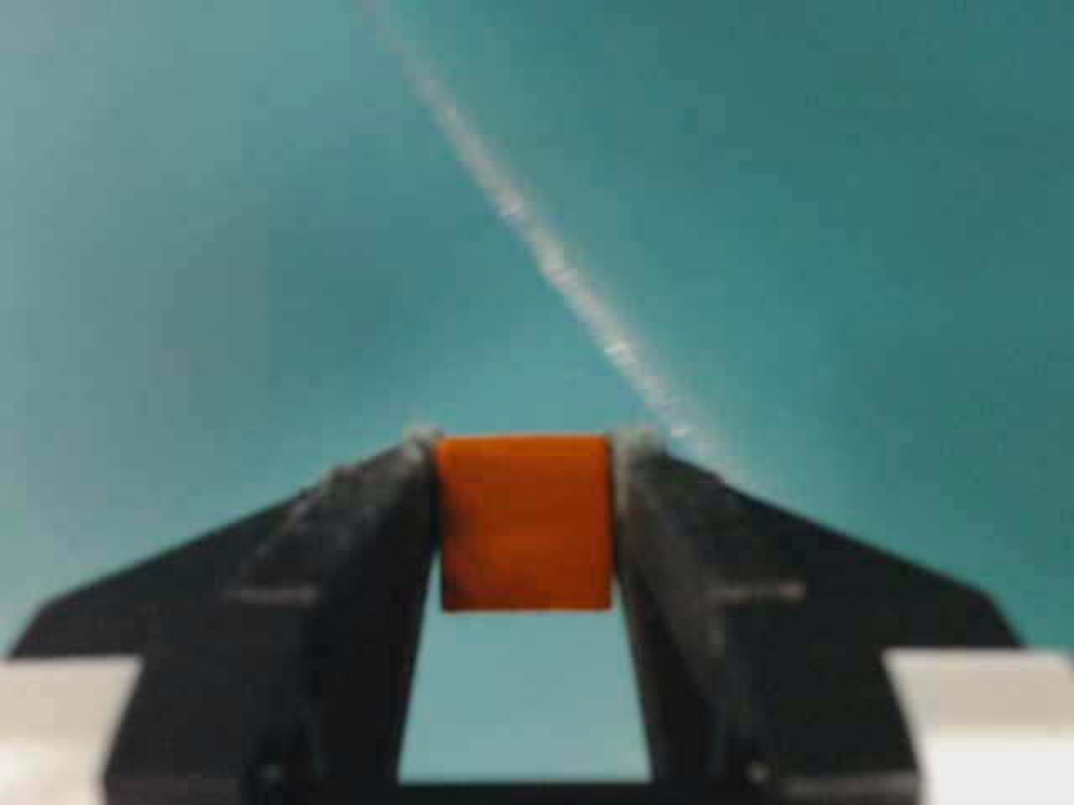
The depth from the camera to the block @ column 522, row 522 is 15.0 cm.
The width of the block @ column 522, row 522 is 2.3 cm.
